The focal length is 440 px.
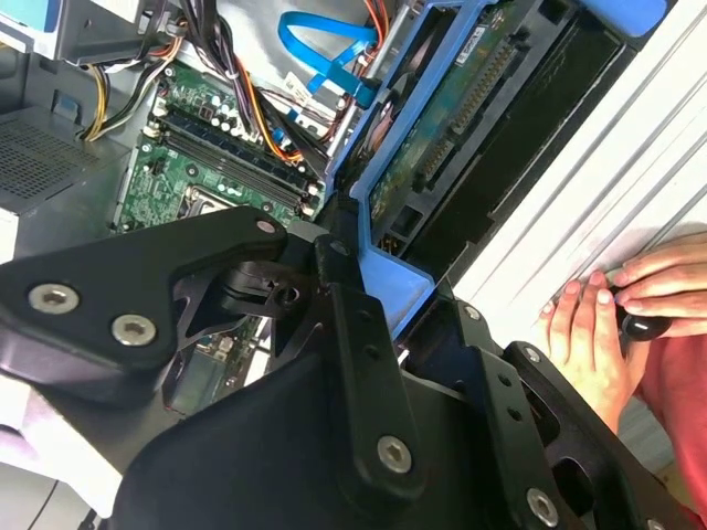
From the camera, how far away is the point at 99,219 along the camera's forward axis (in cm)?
41.0

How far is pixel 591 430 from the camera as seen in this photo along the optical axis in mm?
99

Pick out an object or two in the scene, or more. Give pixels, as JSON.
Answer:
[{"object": "disk", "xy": [453, 123]}]

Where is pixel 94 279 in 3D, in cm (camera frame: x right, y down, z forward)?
(-4.3, 0.3, 7.3)

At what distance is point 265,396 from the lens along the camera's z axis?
0.241ft

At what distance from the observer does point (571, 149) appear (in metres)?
0.395

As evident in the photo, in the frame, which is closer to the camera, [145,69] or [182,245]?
[182,245]

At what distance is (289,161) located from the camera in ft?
1.238

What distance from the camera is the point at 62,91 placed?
1.255 ft

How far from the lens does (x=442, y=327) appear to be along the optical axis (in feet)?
0.416

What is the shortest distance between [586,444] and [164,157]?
0.398 meters

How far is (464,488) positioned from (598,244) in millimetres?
437

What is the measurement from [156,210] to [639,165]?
457 millimetres

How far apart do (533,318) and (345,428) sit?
0.471 m

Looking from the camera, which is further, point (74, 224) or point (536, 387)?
point (74, 224)

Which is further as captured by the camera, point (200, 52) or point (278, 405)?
point (200, 52)

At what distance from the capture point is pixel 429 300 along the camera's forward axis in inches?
5.27

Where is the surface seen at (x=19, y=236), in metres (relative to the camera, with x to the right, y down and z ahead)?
(-0.219, -0.016, 0.285)
